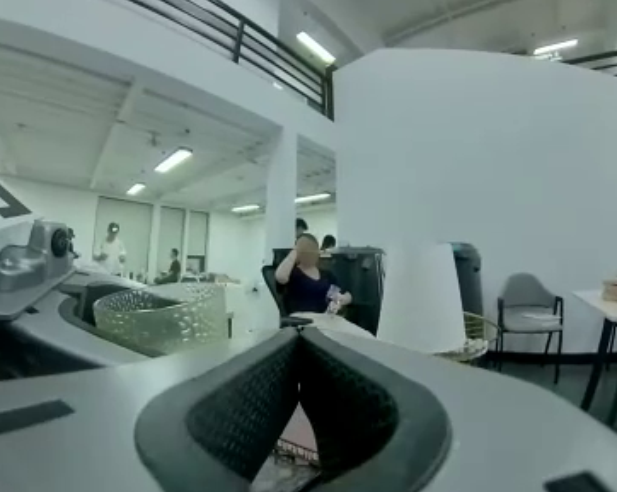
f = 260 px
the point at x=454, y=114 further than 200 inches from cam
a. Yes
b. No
b. No
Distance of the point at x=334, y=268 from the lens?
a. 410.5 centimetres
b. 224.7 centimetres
b. 224.7 centimetres
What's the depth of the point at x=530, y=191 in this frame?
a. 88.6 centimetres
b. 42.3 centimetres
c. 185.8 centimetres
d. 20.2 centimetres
c. 185.8 centimetres
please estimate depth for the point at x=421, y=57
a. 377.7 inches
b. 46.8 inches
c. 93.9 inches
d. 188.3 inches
c. 93.9 inches
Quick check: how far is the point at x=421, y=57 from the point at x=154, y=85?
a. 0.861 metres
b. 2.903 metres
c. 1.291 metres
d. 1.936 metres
b. 2.903 metres
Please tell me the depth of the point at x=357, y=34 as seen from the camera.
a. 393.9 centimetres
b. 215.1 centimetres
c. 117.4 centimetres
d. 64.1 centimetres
a. 393.9 centimetres
